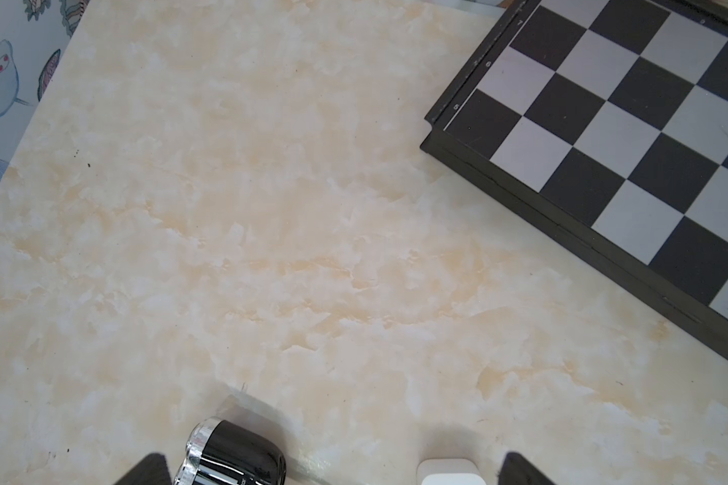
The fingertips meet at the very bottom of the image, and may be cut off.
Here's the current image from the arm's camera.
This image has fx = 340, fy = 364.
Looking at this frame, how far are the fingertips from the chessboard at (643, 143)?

255 millimetres

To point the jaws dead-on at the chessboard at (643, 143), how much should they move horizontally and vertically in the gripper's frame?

right by 188 millimetres; up by 64 millimetres

